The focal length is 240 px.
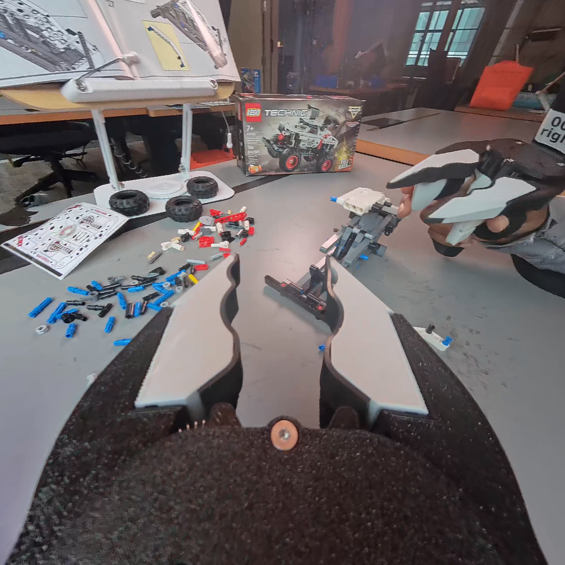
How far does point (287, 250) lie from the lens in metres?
0.334

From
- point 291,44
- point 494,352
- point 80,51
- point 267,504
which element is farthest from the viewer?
point 291,44

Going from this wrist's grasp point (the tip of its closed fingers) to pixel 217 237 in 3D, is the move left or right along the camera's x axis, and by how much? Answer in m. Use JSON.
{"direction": "left", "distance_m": 0.095}

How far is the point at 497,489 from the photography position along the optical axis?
0.047m

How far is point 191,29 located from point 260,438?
1.747 feet

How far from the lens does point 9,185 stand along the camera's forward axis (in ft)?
6.824

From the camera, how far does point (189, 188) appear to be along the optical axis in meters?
0.421

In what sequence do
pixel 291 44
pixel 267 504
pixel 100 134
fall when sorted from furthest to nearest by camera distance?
pixel 291 44 → pixel 100 134 → pixel 267 504

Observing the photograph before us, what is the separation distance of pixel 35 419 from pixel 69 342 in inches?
2.56

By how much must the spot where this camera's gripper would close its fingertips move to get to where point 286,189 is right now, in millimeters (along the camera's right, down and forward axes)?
(8, -181, 344)

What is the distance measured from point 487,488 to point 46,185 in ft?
8.776

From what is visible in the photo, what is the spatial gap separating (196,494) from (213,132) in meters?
2.353

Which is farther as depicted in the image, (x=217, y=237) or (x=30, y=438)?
(x=217, y=237)

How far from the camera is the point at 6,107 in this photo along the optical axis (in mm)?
1145

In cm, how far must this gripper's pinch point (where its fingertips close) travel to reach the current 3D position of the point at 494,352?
22.8

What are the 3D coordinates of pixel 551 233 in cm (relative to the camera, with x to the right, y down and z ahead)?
(29.7, -5.4, 26.2)

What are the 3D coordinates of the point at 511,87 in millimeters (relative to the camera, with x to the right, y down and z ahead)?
(1821, -1554, 1886)

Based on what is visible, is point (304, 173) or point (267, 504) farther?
point (304, 173)

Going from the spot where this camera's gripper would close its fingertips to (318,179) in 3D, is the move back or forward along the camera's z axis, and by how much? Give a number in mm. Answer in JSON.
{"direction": "forward", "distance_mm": 392}

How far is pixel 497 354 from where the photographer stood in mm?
223

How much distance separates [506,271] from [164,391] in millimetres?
421

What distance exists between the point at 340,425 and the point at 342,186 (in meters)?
0.541

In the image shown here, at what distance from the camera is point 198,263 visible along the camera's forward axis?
0.982 feet

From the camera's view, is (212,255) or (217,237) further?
(217,237)

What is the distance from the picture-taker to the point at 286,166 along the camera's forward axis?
542mm

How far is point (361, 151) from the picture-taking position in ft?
2.367

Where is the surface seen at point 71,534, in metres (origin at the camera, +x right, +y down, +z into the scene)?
(-0.035, 0.041, 0.039)
